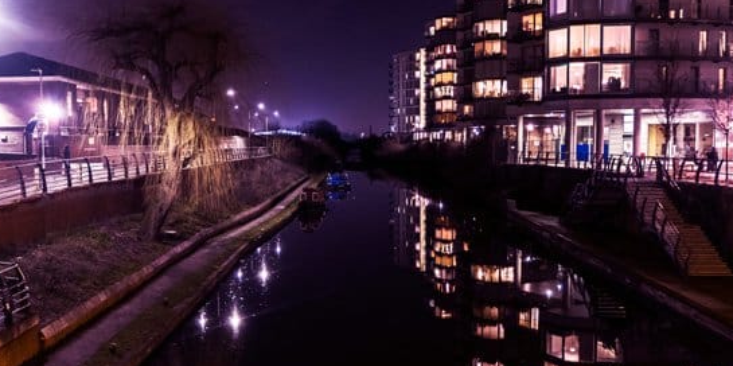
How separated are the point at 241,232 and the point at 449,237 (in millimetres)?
12149

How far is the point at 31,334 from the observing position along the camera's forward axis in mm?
16194

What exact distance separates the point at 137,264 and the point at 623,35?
148 ft

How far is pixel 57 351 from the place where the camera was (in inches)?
670

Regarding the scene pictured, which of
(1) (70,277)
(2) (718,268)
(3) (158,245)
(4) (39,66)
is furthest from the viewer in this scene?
(4) (39,66)

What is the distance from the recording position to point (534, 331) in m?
22.5

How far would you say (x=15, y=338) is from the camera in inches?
607

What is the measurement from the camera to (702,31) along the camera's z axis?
59.4 metres

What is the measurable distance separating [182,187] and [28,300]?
21.2 meters

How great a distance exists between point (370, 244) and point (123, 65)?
17153mm

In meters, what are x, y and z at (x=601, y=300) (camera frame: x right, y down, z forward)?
(8.24, 4.13, 25.98)

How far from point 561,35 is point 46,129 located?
130ft

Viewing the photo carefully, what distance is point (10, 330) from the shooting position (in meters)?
15.2

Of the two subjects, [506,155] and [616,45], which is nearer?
[616,45]

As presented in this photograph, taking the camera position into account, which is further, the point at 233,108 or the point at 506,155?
the point at 506,155

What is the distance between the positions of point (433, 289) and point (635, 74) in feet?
121

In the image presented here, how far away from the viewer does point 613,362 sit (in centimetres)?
1929

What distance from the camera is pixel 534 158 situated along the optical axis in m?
63.9

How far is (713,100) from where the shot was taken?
186ft

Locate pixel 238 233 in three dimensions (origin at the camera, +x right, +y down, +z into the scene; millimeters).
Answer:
(-6963, 2750, 39971)

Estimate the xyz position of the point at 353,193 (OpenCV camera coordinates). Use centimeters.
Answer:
(-146, 109, 7917)

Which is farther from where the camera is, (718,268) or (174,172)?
(174,172)

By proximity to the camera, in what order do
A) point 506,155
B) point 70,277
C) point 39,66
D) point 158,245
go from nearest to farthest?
point 70,277, point 158,245, point 39,66, point 506,155
